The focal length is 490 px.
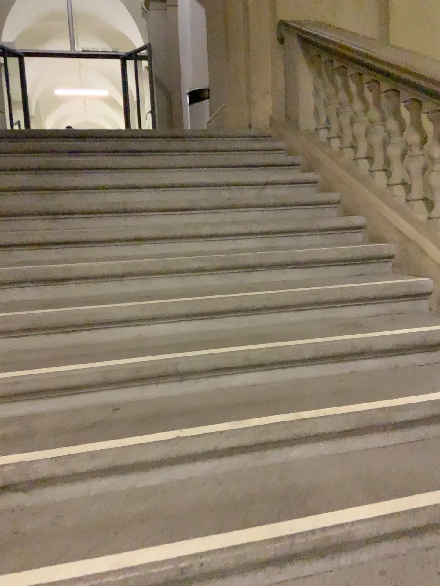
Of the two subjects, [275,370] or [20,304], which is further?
[20,304]

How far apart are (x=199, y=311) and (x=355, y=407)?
805 millimetres

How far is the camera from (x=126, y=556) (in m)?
1.18

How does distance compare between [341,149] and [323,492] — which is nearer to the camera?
[323,492]

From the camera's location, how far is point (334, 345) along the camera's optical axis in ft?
6.43

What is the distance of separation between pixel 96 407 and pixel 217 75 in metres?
3.67

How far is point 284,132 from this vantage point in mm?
4027

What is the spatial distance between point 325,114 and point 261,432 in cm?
281

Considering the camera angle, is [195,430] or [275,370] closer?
[195,430]

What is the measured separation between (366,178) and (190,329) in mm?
1740

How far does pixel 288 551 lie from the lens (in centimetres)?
127

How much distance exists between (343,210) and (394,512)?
2.12 meters

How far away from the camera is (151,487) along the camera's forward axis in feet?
4.88

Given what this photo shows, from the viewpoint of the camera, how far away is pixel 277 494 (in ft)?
4.68

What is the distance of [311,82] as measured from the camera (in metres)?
3.77

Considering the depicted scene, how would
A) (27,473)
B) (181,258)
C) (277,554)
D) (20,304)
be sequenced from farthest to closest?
1. (181,258)
2. (20,304)
3. (27,473)
4. (277,554)

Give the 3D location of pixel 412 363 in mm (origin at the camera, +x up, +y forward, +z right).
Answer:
(-316, 1991, 789)

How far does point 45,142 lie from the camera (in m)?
3.72

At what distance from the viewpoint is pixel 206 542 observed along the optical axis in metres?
1.22

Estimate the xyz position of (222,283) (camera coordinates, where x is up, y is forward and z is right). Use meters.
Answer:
(0.01, 2.34, 0.02)

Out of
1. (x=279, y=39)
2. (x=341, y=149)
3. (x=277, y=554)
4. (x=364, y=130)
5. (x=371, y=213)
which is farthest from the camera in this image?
(x=279, y=39)

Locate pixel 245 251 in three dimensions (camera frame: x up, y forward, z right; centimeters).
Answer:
(19, 262, 14)

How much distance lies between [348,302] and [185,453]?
3.91ft
